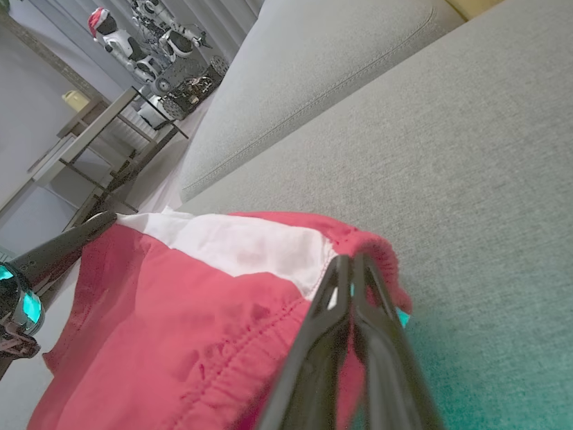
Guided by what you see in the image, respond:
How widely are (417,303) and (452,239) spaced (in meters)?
0.032

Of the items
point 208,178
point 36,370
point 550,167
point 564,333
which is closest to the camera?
point 564,333

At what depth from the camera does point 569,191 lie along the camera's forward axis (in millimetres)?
115

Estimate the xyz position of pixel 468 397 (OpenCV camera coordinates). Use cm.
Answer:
(5.9, 5.9, 9.9)

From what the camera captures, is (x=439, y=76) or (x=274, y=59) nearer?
(x=439, y=76)

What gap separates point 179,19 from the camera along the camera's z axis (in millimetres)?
3491

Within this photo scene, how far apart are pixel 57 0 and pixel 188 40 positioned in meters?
1.334

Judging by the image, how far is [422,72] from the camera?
0.258m

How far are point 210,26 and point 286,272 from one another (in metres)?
3.872

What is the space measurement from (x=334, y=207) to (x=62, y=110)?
364.1cm

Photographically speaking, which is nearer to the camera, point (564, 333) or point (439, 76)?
point (564, 333)

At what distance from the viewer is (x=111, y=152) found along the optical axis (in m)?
3.328

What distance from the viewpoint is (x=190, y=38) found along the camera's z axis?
3.190 metres

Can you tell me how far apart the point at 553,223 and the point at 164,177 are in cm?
235.7

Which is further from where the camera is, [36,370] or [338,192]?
[36,370]

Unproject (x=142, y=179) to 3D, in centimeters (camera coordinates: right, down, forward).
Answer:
(-101.5, -24.5, 268.2)

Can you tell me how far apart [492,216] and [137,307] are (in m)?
0.219

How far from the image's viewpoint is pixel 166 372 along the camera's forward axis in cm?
16.1

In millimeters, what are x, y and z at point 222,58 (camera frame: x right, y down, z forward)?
(-558, -1413, 3328)

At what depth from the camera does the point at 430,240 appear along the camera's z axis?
14.4 cm

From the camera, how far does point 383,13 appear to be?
50.2 centimetres

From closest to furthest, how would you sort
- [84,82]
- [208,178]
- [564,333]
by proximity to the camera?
[564,333] → [208,178] → [84,82]

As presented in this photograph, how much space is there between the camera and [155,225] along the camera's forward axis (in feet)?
0.986
